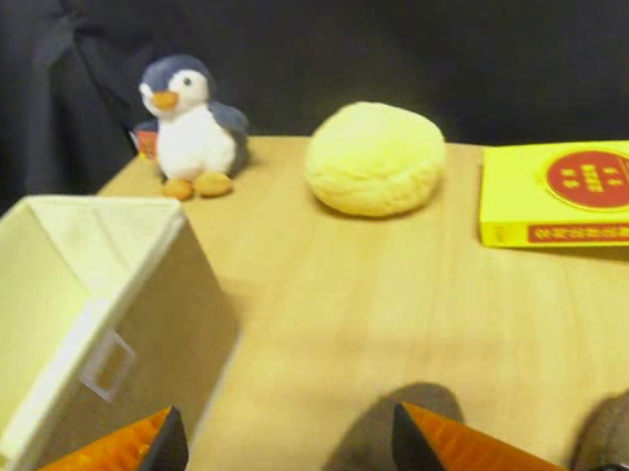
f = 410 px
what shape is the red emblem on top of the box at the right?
Round, like an oval from this angle.

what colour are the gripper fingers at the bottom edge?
They're mostly orange, with black parts.

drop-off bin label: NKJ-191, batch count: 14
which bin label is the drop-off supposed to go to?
The drop-off goes to the bin labelled NKJ-191.

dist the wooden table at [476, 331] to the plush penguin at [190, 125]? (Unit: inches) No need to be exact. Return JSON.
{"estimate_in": 17}

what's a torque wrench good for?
It tightens a bolt or nut to a set torque so it isn't too loose or too tight.

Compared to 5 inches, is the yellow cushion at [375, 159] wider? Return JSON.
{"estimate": true}

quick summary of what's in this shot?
A gripper over a wooden table with a penguin plush, a fluffy yellow lump, a yellow box with red markings and an open pale bin on the left.

